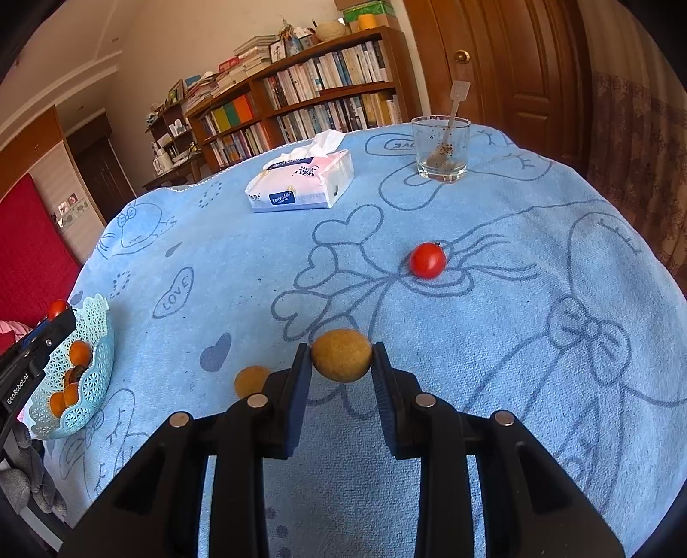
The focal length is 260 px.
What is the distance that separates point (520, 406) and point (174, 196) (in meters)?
0.67

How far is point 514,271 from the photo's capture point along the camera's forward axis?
174mm

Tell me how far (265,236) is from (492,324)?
0.818 ft

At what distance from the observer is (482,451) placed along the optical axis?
0.06 meters

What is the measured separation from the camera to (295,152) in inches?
12.87

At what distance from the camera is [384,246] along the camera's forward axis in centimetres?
23.4

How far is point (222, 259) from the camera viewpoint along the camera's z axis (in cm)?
29.1

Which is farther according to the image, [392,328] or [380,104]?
[380,104]

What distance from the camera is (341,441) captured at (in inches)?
5.08

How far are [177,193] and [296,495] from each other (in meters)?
0.62

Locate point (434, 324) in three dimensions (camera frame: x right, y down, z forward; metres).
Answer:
(0.062, 0.028, 0.167)

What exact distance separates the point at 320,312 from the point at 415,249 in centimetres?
8.7

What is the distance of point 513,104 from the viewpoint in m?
0.80

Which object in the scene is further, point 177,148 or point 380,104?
point 177,148

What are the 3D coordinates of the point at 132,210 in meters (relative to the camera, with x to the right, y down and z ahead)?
(-0.432, -0.148, 0.404)

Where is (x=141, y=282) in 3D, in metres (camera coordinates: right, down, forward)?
(-0.308, 0.000, 0.322)

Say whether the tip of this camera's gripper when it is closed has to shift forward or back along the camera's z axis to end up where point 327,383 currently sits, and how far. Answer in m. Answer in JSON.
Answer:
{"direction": "forward", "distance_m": 0.028}

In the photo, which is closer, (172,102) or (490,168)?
(490,168)

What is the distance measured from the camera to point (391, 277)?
0.21 meters

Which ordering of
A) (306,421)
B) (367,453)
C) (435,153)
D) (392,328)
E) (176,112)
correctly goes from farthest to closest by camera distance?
(176,112) → (435,153) → (392,328) → (306,421) → (367,453)

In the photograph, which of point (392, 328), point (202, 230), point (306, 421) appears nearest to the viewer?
point (306, 421)

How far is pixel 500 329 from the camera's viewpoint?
14.9cm

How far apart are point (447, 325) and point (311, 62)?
54.61 inches

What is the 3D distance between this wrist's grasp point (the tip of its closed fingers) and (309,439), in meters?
0.06

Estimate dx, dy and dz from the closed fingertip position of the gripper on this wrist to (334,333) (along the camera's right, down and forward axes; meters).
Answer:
(-0.004, -0.014, -0.011)

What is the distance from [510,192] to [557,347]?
0.19m

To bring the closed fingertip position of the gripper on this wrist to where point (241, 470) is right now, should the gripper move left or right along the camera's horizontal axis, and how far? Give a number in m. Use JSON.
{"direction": "left", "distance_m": 0.026}
